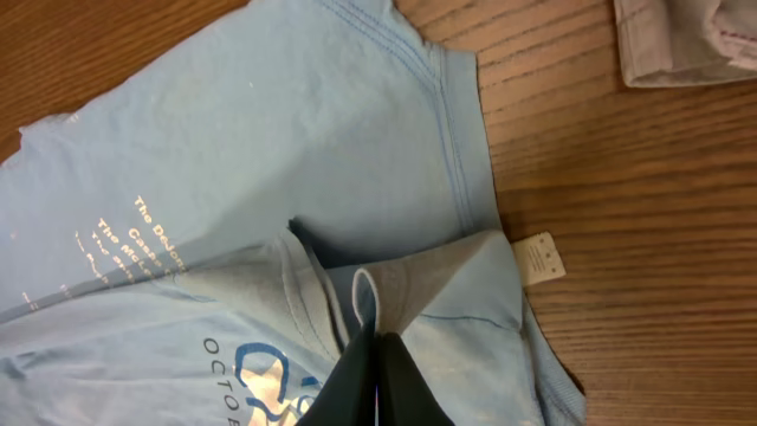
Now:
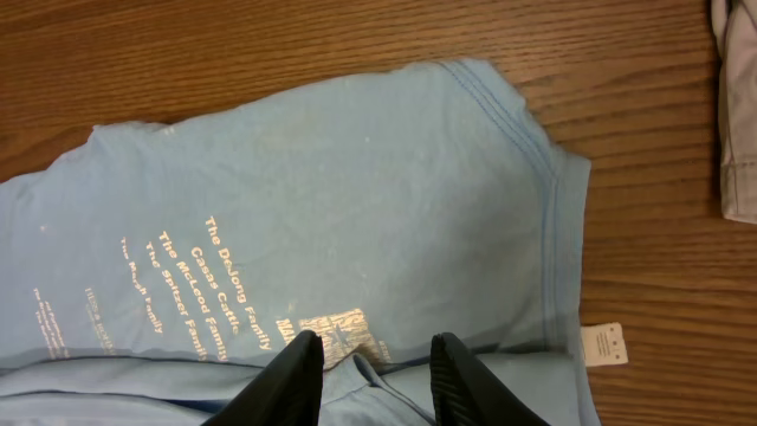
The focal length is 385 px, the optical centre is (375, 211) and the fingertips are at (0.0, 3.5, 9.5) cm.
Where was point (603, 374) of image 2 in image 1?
[543, 292]
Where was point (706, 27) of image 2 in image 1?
out of view
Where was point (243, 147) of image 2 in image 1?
[144, 120]
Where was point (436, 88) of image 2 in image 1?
[295, 10]
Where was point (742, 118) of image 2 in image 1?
out of view
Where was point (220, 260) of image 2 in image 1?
[156, 238]
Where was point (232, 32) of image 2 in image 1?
[110, 4]
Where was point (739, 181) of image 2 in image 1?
[631, 36]
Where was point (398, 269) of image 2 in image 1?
[312, 214]
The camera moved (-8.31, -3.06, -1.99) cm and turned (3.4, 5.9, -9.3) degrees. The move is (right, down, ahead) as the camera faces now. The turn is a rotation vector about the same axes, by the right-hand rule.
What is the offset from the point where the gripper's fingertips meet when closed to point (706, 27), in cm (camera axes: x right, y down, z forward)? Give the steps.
Match in image 1: out of view, so can't triangulate
Depth ≈ 20.1 cm
Right of the camera ≈ 17.5 cm
Down from the camera ≈ -9.7 cm
From the fingertips = (right, down, depth) - fingertips = (17.5, -9.7, 20.1) - (0.0, 3.5, 9.5) = (17.5, -13.2, 10.6) cm
Is that point where the fingertips would close? no
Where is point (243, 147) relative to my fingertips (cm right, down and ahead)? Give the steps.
Match in image 1: (144, 120)
Lens distortion: small
With the camera's turn undone = (144, 120) rotated by (-3.4, -5.9, 9.3) degrees = (108, 97)
Disparity in x = 108 - 243 = -135 px
Pixels from centre = 108 - 375 = -267 px
Depth = (focal length × move right - pixels from centre × move ahead) / disparity = (385 × (-8.31) - (-267) × (-1.99)) / (-135) = (-3199.35 - 531.33) / (-135) = -3730.68 / (-135) = 27.6 cm
Right of the camera = (x - centre x) × depth / focal length = (243 - 375) × 27.6 / 385 = -9.5 cm
Down from the camera = (y - centre y) × depth / focal length = (147 - 211) × 27.6 / 385 = -4.6 cm
From the fingertips = (right, down, depth) - fingertips = (-9.5, -4.6, 27.6) - (0.0, 3.5, 9.5) = (-9.5, -8.1, 18.1) cm
Is that point where the fingertips would close? no
